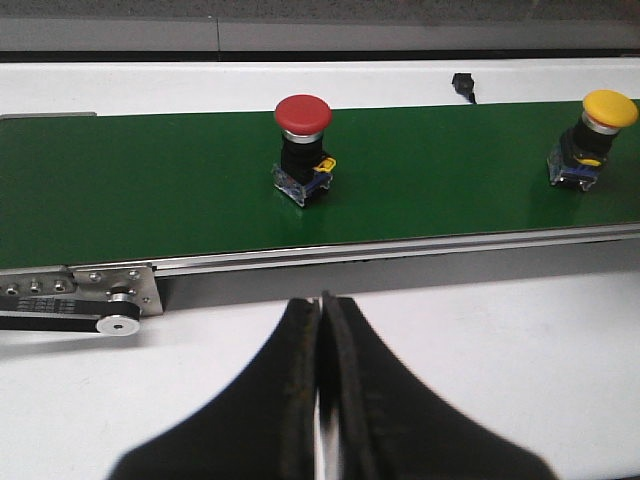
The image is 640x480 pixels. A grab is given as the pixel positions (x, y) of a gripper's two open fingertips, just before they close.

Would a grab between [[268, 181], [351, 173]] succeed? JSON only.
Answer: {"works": false, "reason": "misses"}

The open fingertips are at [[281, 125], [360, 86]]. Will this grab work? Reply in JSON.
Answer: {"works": false, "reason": "finger_hits_object"}

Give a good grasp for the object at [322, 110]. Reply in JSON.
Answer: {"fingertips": [[273, 162], [333, 129]]}

